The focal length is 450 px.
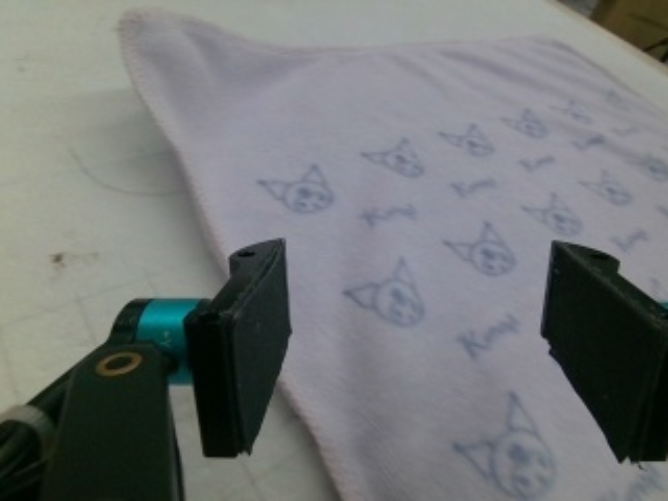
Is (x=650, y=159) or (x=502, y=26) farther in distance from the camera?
(x=502, y=26)

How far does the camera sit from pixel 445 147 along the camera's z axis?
234mm

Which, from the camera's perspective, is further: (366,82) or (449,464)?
(366,82)

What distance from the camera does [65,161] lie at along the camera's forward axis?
17.6 cm

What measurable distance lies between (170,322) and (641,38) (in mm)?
2938

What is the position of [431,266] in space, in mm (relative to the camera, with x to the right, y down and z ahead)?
(38, 6, 175)

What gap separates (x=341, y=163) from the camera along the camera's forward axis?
20.7 cm

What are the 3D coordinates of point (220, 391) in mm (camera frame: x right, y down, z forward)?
(-17, 21, 69)

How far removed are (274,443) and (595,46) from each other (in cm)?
45.2

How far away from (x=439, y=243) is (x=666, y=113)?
0.920 ft

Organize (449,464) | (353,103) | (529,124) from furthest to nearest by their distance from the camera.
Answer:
(529,124)
(353,103)
(449,464)

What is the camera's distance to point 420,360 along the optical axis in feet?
0.482

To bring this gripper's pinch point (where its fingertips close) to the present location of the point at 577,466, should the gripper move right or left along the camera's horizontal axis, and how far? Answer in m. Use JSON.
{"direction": "right", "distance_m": 0.055}

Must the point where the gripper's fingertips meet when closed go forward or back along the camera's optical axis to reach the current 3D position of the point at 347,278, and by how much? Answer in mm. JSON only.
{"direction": "forward", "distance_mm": 52}

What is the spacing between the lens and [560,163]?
246 mm

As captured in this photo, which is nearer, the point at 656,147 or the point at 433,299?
the point at 433,299

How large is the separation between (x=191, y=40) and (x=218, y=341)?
0.188 metres

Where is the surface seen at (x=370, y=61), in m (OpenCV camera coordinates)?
(0.023, -0.118, 0.280)

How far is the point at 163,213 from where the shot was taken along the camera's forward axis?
0.168 m

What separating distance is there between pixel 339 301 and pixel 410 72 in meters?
0.187

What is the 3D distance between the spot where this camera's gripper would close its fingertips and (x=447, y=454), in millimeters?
55

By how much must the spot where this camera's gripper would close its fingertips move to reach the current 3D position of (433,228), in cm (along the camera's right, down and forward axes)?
(2.3, -1.7, 7.8)

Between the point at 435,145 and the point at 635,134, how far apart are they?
16.8cm

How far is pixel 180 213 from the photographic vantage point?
0.169m

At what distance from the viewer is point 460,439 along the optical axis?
0.431 feet

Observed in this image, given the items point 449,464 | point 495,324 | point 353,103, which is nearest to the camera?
point 449,464

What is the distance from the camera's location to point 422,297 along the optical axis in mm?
164
